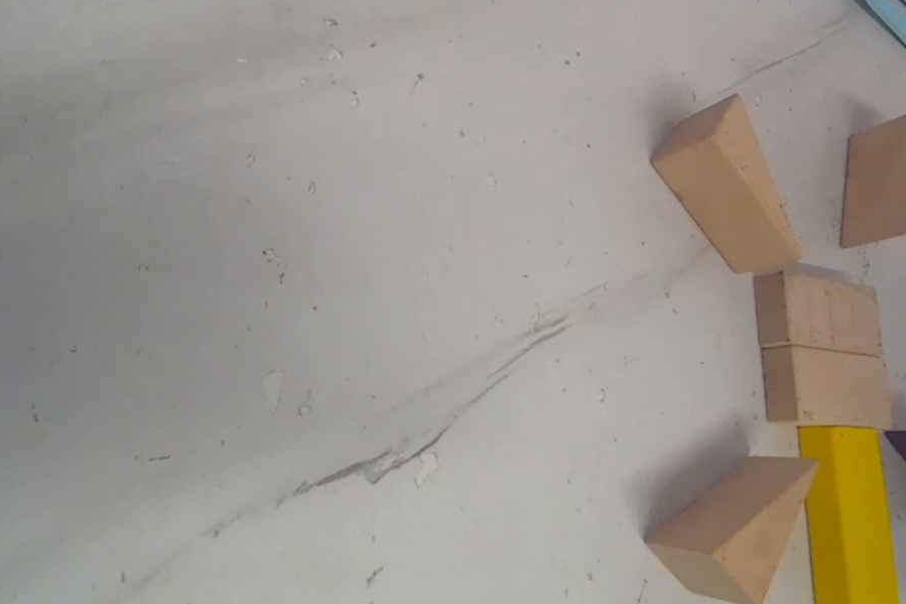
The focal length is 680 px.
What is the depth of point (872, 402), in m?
0.288
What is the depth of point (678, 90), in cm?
29.6
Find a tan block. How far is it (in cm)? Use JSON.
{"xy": [713, 167], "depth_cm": 26.3}
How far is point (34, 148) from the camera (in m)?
0.189
